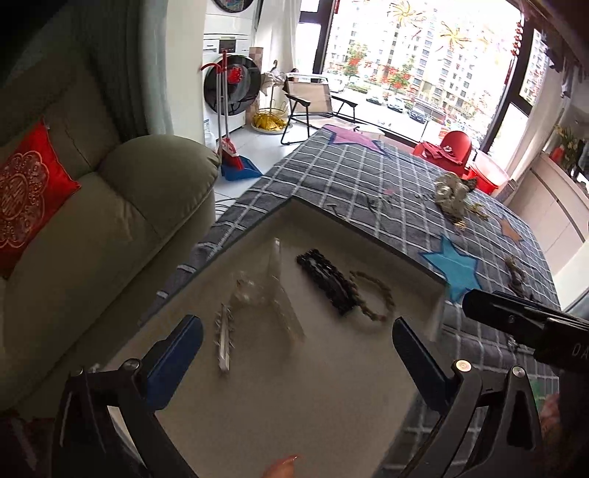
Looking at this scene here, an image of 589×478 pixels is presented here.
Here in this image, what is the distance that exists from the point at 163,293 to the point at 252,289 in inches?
3.79

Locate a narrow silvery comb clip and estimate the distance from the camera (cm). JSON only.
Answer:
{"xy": [223, 339], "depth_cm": 17.1}

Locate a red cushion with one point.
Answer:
[29,194]

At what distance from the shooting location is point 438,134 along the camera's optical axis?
5.454 feet

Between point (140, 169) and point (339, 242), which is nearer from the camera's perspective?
point (339, 242)

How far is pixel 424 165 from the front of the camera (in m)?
0.504

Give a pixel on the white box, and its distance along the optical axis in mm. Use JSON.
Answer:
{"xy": [331, 396], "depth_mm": 157}

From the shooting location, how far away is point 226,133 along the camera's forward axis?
1.127m

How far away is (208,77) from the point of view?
1073mm

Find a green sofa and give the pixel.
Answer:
(92,257)

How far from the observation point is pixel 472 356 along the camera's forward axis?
7.37 inches

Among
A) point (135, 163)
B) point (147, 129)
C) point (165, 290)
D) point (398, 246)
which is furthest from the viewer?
point (147, 129)

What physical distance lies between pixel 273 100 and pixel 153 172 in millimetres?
1780

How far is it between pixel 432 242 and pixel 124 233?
1.803ft

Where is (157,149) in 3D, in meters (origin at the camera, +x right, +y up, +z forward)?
(-0.357, 0.262, 0.461)

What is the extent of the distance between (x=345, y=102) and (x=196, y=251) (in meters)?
1.743

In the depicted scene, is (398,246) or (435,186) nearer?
(398,246)

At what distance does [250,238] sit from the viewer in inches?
8.98

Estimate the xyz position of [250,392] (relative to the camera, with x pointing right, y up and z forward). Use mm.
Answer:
(-37, -112, 152)

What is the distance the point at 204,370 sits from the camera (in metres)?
0.156

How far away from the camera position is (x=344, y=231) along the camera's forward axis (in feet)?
0.818
